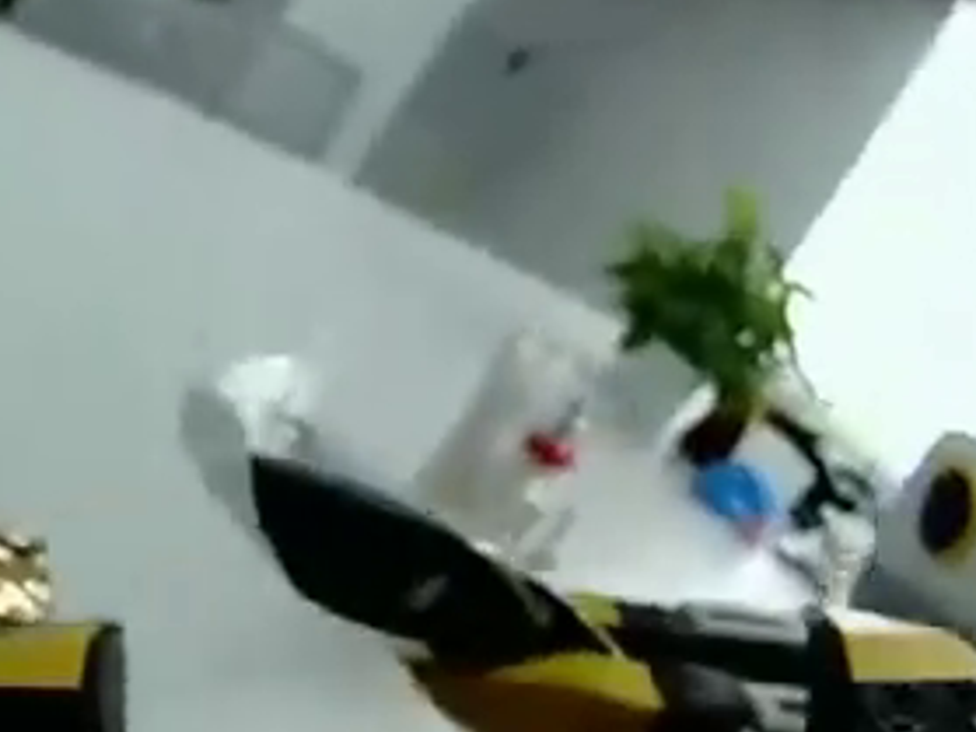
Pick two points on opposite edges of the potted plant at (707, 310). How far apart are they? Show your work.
Real span ≈ 33.4 cm
Edge pixels: (660, 225), (761, 406)
Apparent span = √((761 − 660)² + (406 − 225)²) = 207 px
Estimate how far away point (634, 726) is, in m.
0.13
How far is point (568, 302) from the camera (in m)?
1.75
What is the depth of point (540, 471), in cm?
41.7
